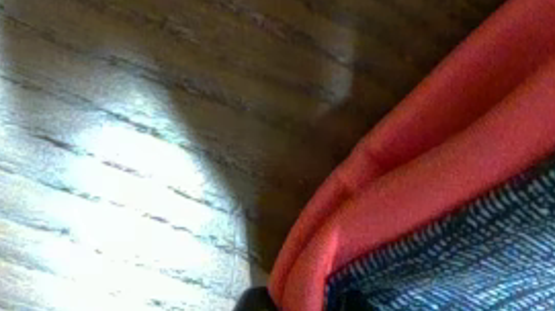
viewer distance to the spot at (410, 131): 8.2 cm
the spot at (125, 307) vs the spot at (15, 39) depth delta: 2.9 cm
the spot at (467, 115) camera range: 8.1 cm
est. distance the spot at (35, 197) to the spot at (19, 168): 0.5 cm
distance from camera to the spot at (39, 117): 8.1 cm
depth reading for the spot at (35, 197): 8.9 cm
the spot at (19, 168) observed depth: 8.6 cm
